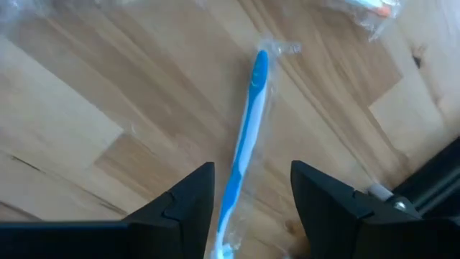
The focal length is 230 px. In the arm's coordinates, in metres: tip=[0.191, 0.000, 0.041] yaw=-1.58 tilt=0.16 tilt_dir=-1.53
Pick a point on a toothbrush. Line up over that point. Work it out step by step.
Toothbrush: pixel (253, 114)
Going straight down, the gripper lands at: (236, 126)
Offset right in the image ≈ 0.012 m
Offset up in the image ≈ 0.008 m
Image right, in the arm's axes = (cos(yaw), sin(yaw)) = (cos(-1.58), sin(-1.58)) = (-0.009, -1.000)
Image up, in the arm's axes = (-sin(yaw), cos(yaw)) = (1.000, -0.009)
Move = offset right × image right + offset up × image up = 0.012 × (-0.009, -1.000) + 0.008 × (1.000, -0.009) = (0.008, -0.012) m
Goal = tip + move = (0.191, 0.000) + (0.008, -0.012) = (0.199, -0.012) m
Length of the move = √(0.008² + (-0.012)²) = 0.014 m
Lined up already (within 0.02 m)? 0.014 < 0.02, so yes
